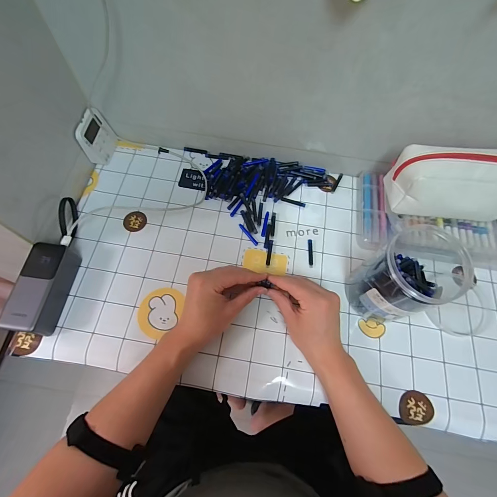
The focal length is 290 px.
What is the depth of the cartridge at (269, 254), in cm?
49.8
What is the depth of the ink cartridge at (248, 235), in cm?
51.0
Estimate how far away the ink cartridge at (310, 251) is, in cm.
50.3
